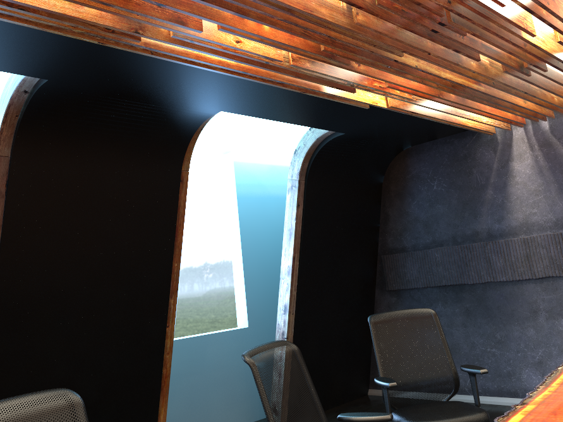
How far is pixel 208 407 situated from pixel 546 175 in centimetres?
449

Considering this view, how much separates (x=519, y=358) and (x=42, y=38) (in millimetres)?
5736

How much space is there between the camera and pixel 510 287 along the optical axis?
6.39 meters

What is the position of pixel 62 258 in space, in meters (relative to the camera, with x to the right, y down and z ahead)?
(-1.74, 0.37, 4.48)

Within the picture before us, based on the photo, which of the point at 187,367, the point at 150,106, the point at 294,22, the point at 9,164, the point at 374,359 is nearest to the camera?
the point at 294,22

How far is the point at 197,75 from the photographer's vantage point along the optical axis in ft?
12.8

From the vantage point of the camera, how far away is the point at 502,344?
6.47 metres

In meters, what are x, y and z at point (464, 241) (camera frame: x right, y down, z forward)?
(2.18, 0.34, 6.75)

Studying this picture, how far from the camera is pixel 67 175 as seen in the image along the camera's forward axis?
441 centimetres

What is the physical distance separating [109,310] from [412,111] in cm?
319

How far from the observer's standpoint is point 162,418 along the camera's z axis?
539 centimetres

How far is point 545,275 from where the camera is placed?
6104 mm

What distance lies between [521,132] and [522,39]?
287 centimetres

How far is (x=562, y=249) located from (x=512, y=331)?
42.2 inches

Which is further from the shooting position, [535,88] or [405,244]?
[405,244]

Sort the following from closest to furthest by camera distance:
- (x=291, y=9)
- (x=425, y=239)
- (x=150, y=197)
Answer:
(x=291, y=9) < (x=150, y=197) < (x=425, y=239)

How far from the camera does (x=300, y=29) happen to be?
124 inches

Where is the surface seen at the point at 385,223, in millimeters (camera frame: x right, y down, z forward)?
(1382, 161, 7533)

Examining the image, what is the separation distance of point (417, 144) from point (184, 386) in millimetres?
4022

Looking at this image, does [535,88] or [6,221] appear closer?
[6,221]

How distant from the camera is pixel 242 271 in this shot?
282 inches

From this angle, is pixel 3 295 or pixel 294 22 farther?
pixel 3 295

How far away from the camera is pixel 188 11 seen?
2.72 metres
